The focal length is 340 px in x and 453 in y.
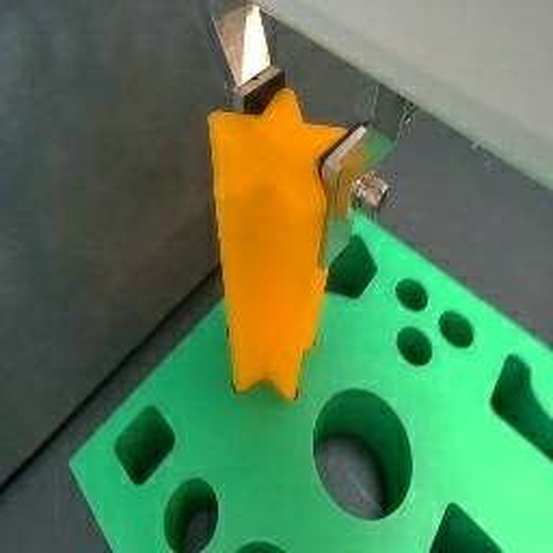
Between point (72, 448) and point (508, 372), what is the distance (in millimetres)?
295

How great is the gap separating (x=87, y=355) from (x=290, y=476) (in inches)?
6.75

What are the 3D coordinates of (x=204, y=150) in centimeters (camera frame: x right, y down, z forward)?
(-6.1, -9.0, 31.6)

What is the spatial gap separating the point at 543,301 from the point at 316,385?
23.0 centimetres

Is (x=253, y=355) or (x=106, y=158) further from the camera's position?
(x=106, y=158)

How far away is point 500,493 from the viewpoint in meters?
0.170

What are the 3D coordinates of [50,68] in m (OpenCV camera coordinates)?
(-0.154, -0.111, 0.235)

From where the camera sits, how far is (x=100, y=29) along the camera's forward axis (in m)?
0.255

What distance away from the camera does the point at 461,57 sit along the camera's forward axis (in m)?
0.062

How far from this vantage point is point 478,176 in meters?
0.375

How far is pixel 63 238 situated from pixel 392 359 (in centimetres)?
23.5

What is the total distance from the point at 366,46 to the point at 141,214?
0.243 meters

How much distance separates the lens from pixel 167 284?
293 mm

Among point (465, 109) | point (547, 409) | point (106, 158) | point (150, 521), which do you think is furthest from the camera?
point (106, 158)

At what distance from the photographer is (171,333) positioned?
0.279m

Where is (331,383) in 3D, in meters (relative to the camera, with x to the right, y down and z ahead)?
(0.037, 0.047, 0.201)

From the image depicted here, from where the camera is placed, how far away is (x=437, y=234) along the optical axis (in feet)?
1.085

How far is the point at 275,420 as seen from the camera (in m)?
0.190

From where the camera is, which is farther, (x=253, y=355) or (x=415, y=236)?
(x=415, y=236)

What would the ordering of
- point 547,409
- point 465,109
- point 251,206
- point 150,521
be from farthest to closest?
1. point 547,409
2. point 150,521
3. point 251,206
4. point 465,109

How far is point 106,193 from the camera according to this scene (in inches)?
10.32

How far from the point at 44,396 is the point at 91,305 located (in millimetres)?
56
